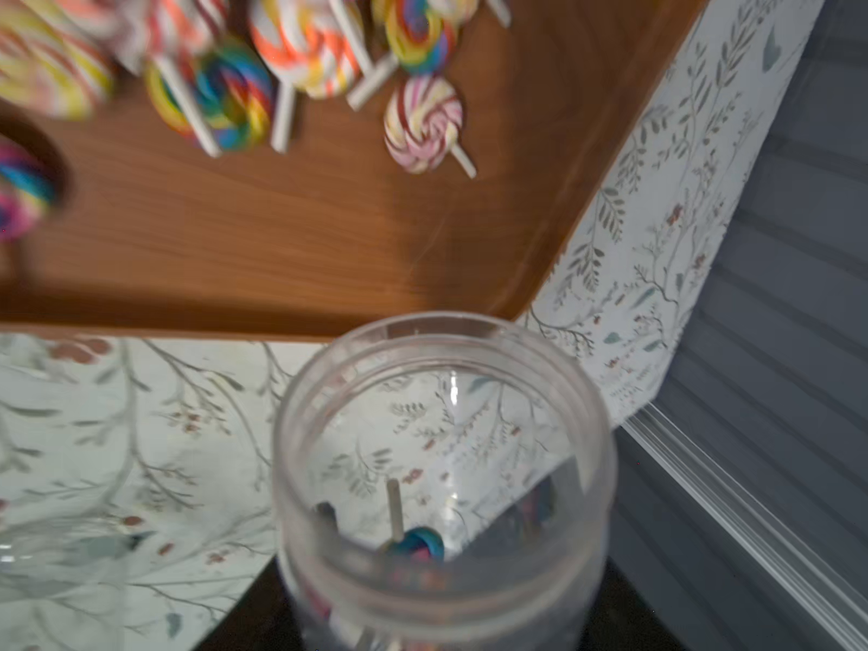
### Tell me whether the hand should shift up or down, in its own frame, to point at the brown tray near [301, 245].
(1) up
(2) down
(1) up

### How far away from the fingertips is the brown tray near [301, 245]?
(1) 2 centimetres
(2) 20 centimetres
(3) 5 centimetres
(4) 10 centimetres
(4) 10 centimetres

